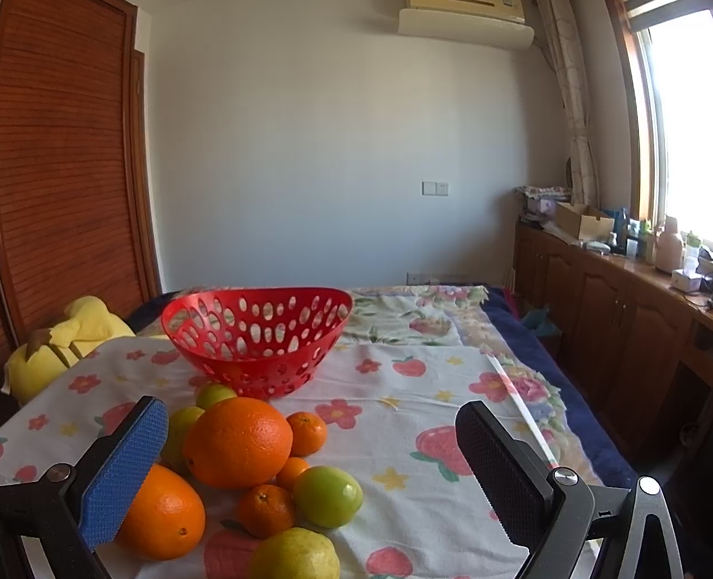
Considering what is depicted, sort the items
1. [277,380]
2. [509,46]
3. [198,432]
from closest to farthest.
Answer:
[198,432]
[277,380]
[509,46]

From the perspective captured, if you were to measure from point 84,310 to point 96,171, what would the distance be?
596 mm

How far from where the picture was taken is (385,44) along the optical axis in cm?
180.7

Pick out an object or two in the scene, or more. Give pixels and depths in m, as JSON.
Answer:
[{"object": "red basket", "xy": [259, 337], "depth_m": 0.521}]

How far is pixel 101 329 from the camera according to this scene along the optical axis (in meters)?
0.681

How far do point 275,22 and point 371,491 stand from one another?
2.469m

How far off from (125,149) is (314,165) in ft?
3.974

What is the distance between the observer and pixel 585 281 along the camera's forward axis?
4.668 feet

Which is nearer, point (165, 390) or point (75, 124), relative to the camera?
point (165, 390)

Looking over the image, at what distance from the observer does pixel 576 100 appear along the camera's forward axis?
1.534 meters

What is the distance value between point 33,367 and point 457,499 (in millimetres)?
785

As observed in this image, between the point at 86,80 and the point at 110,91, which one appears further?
the point at 110,91

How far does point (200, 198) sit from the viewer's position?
7.004ft

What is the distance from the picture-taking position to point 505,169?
2.071 meters

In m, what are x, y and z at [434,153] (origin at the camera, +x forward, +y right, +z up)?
(2.056, 0.511, 0.855)

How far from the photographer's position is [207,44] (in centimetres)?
176.1

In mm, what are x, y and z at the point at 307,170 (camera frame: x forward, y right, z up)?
(2092, -293, 752)

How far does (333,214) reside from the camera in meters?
2.190
